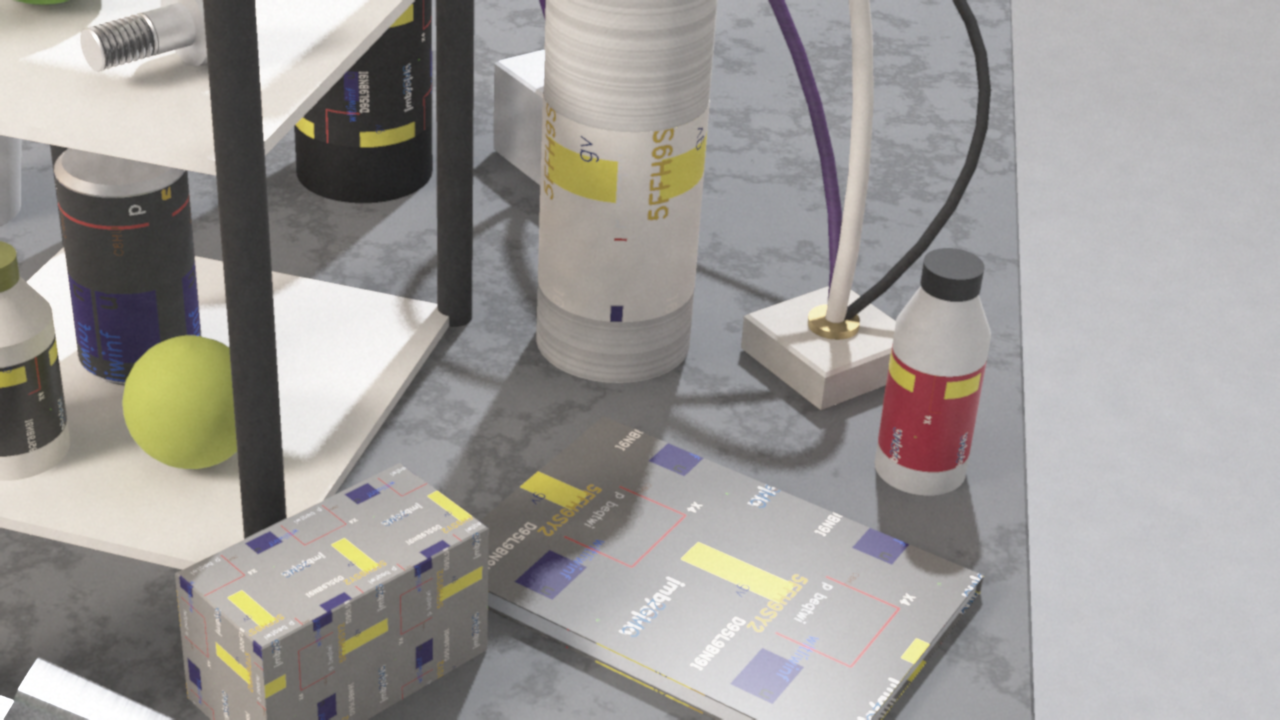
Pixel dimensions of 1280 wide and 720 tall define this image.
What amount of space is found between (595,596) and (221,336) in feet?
0.986

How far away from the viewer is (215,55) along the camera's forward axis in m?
0.758

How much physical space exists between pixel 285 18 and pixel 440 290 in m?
0.233

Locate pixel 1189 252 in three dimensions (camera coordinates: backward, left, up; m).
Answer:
(-3.075, -0.867, 0.170)

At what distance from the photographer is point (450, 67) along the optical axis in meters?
1.027

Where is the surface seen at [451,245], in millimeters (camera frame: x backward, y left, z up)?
(-1087, 105, 64)

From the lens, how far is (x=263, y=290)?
0.820 m

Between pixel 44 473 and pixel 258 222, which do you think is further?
pixel 44 473

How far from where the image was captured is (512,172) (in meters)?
1.274

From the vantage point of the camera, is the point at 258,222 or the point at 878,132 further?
the point at 878,132

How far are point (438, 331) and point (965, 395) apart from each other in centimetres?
30.5

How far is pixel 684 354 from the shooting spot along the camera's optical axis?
3.610 feet

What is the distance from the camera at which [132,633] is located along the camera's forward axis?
35.06 inches

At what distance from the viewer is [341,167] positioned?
47.88 inches

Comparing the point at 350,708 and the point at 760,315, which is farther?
the point at 760,315

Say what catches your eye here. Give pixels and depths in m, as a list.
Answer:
- can [126, 258]: 0.992 m
- bottle [935, 377]: 0.968 m

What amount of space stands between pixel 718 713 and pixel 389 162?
49.2 centimetres

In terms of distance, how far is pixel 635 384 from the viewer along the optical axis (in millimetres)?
1079
